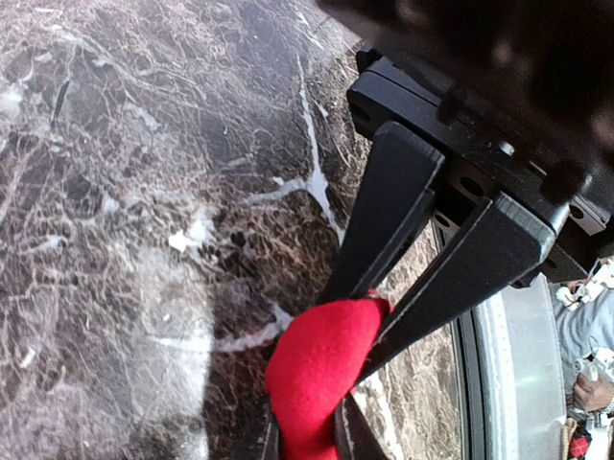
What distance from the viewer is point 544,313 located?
17.01 inches

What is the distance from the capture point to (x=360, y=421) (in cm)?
7.1

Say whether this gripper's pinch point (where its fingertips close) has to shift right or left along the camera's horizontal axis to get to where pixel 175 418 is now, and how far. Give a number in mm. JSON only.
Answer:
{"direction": "left", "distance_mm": 37}

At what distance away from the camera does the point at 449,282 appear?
0.075 m

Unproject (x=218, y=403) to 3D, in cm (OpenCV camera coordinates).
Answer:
(-2.4, 5.2, 8.7)

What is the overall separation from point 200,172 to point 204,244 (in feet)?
0.089

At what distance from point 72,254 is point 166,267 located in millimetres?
29

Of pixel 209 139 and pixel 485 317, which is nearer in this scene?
pixel 209 139

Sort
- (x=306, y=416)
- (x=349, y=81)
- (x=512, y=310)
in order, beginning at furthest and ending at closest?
1. (x=512, y=310)
2. (x=349, y=81)
3. (x=306, y=416)

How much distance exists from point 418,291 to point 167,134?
0.321 feet

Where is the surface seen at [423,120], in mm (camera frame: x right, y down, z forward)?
(34, -30, 81)

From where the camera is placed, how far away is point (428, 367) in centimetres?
16.2

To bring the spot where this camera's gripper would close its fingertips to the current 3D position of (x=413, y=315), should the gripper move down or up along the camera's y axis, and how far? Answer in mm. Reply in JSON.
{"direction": "up", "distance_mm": 32}

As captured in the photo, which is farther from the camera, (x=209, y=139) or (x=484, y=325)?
(x=484, y=325)

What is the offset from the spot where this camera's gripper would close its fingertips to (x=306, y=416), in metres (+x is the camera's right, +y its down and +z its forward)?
(-0.001, -0.009, -0.020)

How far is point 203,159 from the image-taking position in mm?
117

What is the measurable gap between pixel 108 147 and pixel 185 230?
38mm

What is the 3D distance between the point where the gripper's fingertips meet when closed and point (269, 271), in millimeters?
49

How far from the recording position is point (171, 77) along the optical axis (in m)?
0.119

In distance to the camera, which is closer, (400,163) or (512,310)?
(400,163)

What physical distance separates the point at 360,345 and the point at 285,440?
32 mm

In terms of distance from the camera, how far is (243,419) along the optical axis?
9.0 cm

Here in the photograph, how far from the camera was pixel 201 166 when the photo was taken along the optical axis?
0.115 metres

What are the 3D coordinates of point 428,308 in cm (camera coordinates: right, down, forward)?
(3.3, 2.0, 7.8)

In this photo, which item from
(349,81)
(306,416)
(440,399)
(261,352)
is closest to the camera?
(306,416)

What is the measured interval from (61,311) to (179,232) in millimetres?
45

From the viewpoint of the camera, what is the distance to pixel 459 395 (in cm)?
17.5
